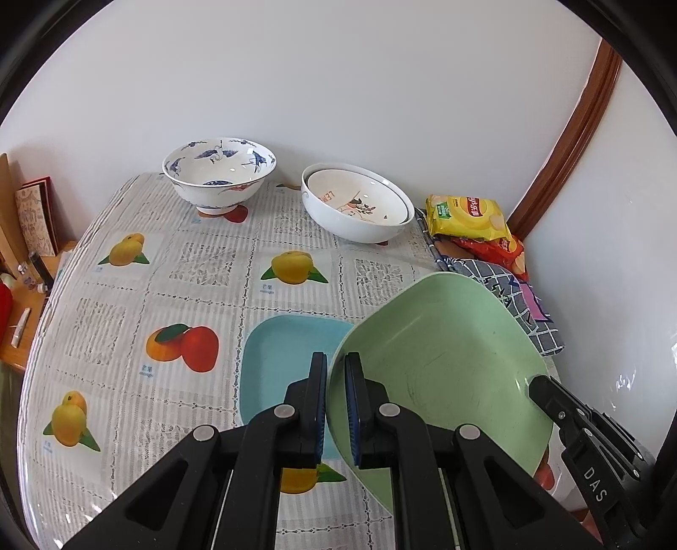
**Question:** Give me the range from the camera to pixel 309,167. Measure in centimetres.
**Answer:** 40.6 cm.

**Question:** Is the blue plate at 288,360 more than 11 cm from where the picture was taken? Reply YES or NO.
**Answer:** YES.

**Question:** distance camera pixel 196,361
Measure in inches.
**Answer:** 9.1 in.

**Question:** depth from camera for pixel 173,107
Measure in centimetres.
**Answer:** 31.5 cm.

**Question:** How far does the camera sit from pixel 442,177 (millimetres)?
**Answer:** 519 mm.

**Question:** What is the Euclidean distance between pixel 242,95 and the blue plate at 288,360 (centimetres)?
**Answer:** 43.8 cm.

